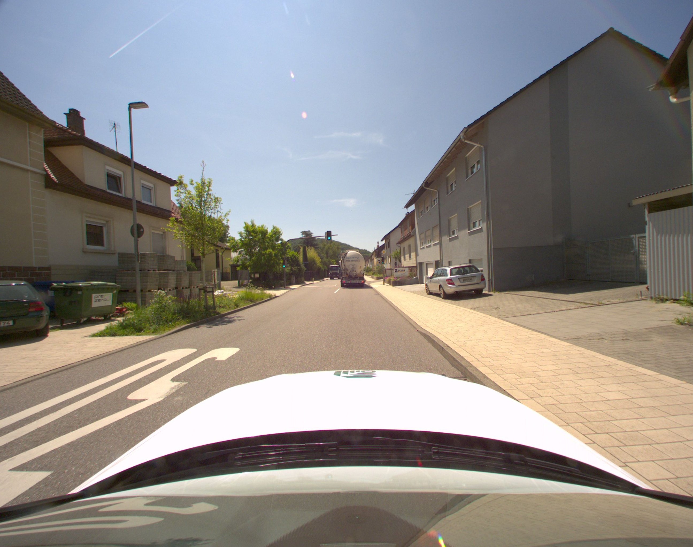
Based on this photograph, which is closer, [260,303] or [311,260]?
[260,303]

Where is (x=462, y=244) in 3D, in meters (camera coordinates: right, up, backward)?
(6.32, 1.54, -14.79)

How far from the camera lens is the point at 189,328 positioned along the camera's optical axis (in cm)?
749

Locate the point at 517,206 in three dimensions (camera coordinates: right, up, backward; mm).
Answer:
(7298, 2830, -11418)

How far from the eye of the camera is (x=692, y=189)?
4576mm

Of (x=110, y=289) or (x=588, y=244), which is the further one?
(x=588, y=244)

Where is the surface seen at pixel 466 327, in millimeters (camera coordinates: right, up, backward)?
(2706, -1289, -6083)

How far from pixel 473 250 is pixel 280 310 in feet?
32.7

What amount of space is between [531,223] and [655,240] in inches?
213

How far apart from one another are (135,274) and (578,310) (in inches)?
606

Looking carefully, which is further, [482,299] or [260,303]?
[260,303]

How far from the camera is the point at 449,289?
1096 centimetres

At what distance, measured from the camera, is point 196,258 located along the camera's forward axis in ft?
125

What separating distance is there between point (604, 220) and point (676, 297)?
718 centimetres

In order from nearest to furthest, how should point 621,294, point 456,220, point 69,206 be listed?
point 621,294, point 69,206, point 456,220

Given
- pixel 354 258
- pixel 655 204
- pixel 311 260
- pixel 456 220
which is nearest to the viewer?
pixel 655 204

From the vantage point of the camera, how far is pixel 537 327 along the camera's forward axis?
17.6ft

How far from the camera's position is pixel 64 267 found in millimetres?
10621

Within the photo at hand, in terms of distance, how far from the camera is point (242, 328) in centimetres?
741

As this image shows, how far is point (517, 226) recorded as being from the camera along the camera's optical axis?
1140cm

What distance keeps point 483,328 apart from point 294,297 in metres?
12.8

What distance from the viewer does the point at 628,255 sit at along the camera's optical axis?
8.63 m

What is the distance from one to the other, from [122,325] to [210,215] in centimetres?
498
